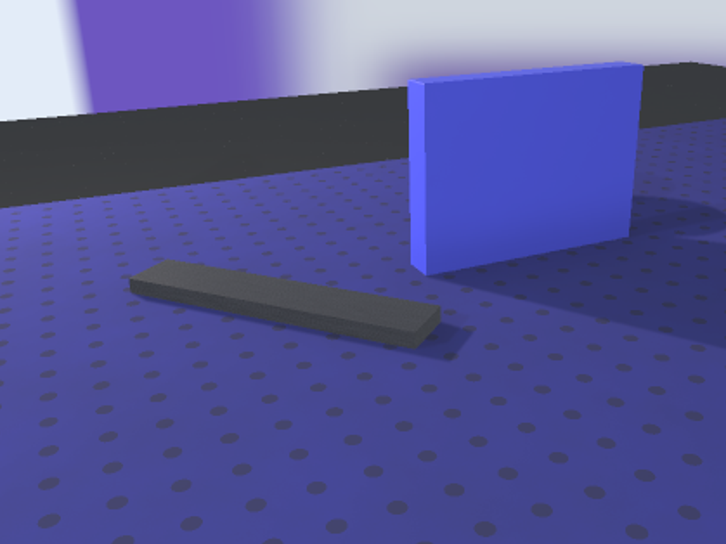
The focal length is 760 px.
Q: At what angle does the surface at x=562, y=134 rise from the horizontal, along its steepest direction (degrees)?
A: 90
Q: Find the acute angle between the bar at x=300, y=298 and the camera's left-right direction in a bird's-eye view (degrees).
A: 27
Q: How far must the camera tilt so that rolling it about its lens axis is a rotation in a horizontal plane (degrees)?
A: 68
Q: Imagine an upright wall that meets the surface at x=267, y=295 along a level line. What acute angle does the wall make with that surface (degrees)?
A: 89
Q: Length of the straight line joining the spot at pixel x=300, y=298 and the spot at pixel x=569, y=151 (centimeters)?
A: 19.9
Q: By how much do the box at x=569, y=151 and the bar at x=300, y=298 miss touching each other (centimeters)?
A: 5.6
